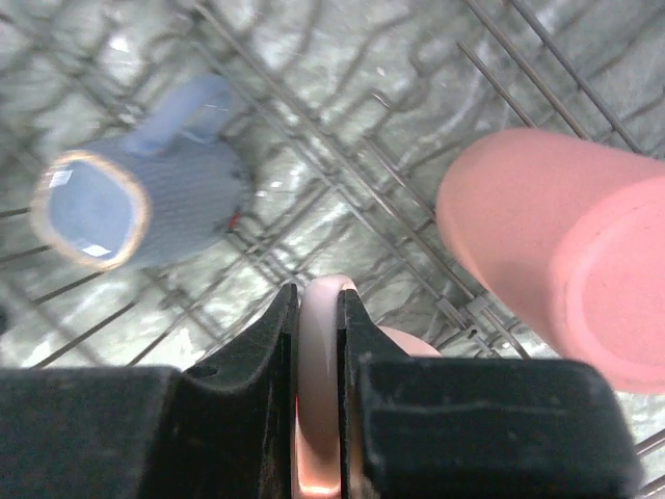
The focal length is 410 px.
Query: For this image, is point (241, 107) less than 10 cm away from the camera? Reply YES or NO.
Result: NO
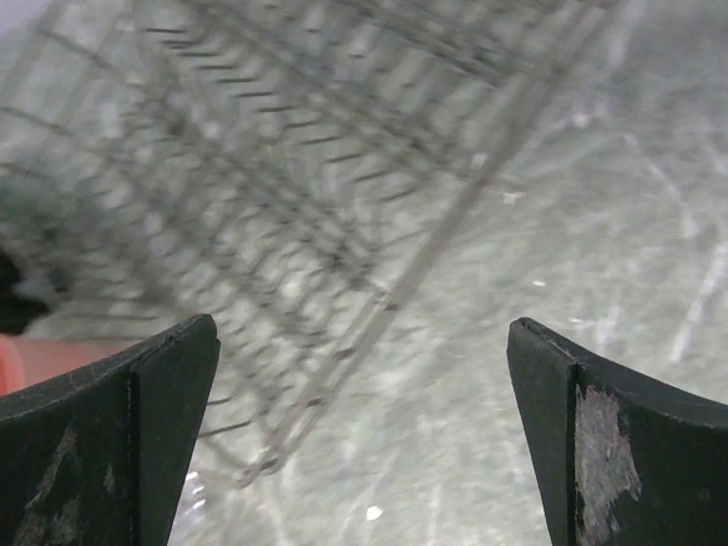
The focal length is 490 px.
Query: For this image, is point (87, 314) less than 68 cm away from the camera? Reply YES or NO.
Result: YES
